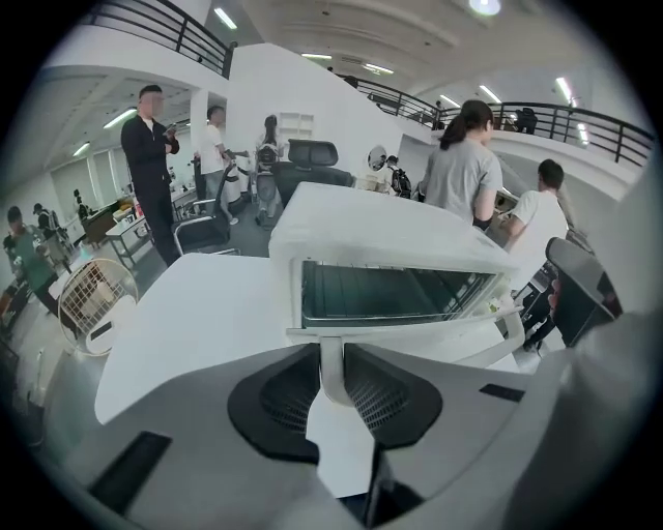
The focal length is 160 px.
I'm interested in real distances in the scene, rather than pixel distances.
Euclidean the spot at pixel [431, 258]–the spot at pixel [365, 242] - 71 mm
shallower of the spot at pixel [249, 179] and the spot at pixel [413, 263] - the spot at pixel [413, 263]
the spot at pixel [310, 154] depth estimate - 847 mm
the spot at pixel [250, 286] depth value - 436 mm
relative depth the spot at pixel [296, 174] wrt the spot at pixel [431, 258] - 794 mm
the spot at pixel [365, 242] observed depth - 129 mm
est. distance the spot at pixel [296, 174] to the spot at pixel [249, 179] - 2949 mm
